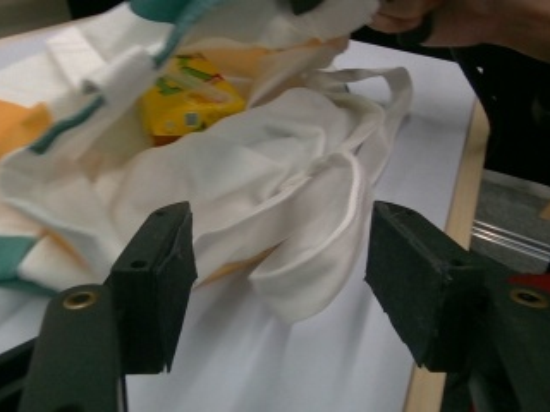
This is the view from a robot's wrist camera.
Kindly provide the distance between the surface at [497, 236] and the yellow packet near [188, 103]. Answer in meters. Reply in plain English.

The segment joining the surface at [497, 236] and the yellow packet near [188, 103] has a length of 1.259m.

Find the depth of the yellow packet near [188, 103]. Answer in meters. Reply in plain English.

The image puts the yellow packet near [188, 103] at a depth of 0.244m.

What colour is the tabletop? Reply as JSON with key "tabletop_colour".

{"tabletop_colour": "white"}

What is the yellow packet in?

The cloth bag

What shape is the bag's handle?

The handle is a long strap bent into a loop.

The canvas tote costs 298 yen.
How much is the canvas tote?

298 yen

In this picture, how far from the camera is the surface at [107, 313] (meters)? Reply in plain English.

Relative to the camera, the surface at [107, 313] sits at a depth of 0.062m.

